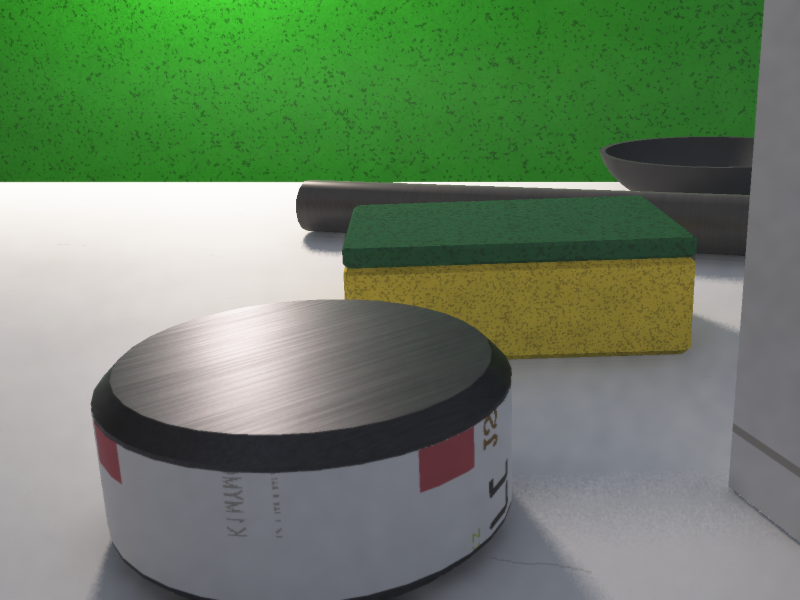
depth at the spot at (423, 522): 6.4 inches
the spot at (311, 496) depth from viewpoint: 6.0 inches
the sponge at (534, 271) → the can at (305, 450) length: 5.3 inches
the spot at (397, 486)/the spot at (99, 506) closer to camera: The spot at (397, 486)
the spot at (336, 307) ↔ the spot at (99, 506) distance: 2.7 inches
the can at (305, 450) camera range: 6.0 inches
depth reading for the spot at (783, 133): 6.7 inches
the sponge at (534, 271) distance to camera: 10.7 inches
